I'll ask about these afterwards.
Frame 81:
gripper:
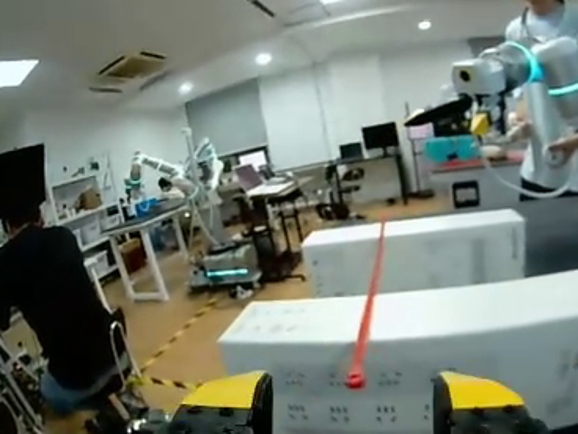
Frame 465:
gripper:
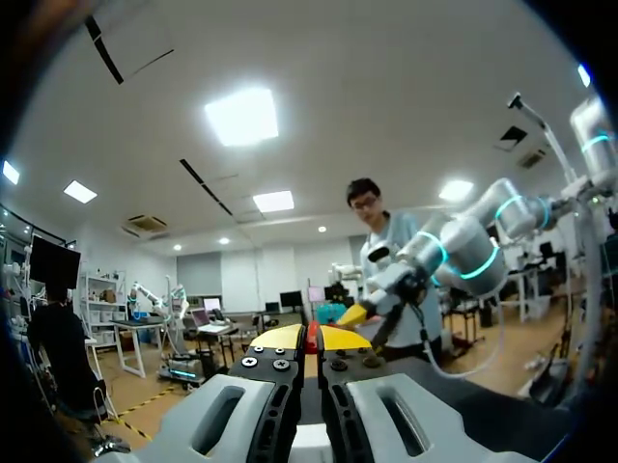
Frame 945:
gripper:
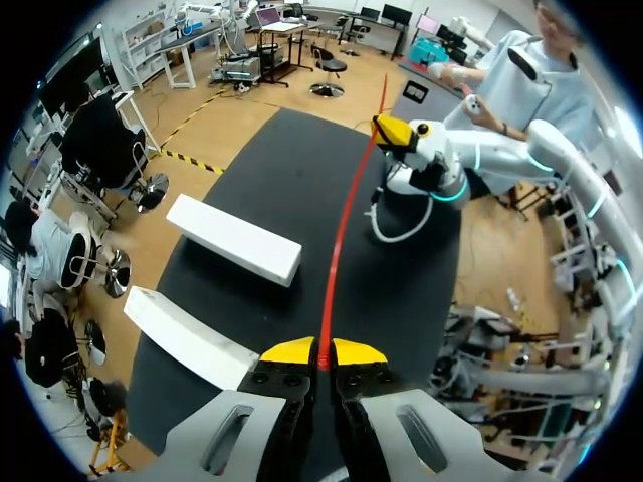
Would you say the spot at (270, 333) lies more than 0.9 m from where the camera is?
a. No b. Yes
a.
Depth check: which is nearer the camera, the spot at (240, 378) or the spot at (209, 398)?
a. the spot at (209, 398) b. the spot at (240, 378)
b.
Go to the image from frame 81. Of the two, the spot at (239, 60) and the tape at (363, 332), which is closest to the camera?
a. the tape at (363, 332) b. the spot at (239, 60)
a.
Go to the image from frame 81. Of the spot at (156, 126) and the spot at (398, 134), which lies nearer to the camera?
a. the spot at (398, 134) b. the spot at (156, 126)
a.
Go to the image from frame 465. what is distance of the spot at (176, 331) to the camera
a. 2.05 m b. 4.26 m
a.
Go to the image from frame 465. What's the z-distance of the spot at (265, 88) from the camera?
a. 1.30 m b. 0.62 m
a.
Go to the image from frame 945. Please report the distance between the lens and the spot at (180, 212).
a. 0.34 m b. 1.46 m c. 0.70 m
a.
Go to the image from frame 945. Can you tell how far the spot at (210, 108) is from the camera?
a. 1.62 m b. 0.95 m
a.
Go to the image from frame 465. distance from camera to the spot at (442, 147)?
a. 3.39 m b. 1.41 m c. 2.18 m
c.
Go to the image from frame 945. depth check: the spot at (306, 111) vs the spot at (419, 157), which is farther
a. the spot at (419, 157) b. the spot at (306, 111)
b.
